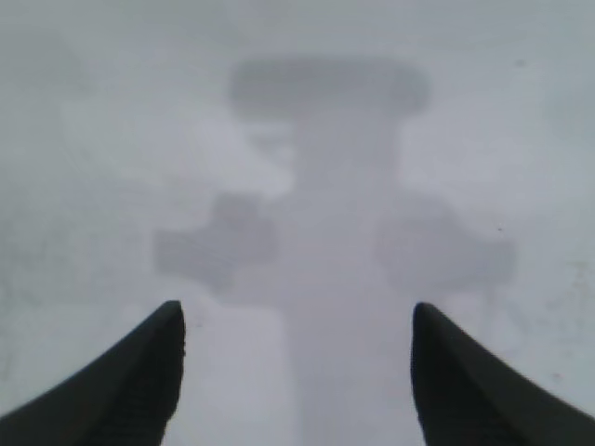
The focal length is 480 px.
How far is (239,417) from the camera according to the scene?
23.4cm

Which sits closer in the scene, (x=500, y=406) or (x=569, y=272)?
(x=500, y=406)

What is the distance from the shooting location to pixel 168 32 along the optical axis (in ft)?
0.67

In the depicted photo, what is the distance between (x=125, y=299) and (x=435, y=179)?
152 mm

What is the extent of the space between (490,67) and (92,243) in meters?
0.19

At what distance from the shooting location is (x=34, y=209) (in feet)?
0.73

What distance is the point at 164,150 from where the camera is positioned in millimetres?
212

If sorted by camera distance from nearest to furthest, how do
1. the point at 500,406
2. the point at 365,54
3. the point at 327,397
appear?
the point at 500,406 → the point at 365,54 → the point at 327,397

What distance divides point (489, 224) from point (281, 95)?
0.11 metres

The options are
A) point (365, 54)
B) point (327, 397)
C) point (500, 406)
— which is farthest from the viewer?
point (327, 397)

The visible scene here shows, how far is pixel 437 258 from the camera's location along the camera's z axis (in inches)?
8.59

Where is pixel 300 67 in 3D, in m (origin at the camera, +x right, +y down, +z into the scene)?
(0.000, -0.062, 0.201)

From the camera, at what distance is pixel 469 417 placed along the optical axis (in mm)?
86

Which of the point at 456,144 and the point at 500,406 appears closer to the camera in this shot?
the point at 500,406

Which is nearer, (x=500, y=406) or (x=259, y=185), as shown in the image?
(x=500, y=406)

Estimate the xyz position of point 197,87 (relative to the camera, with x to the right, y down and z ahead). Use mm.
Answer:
(-44, -55, 207)

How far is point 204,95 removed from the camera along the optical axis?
0.679 feet

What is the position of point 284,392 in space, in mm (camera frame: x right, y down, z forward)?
(-7, 87, 232)

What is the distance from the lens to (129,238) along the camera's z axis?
0.717 ft

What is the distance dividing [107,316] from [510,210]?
0.629 feet

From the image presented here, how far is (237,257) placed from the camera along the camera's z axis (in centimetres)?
21.6

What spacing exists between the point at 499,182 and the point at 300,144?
90mm

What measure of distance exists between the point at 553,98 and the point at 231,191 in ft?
0.48
